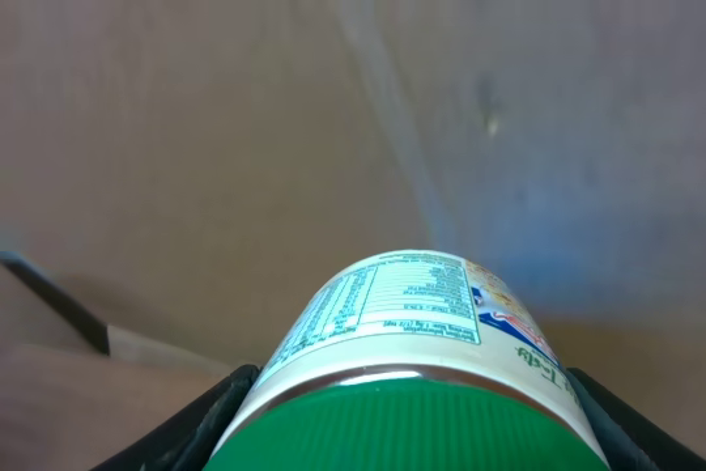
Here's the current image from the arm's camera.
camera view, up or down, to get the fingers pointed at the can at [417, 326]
Up.

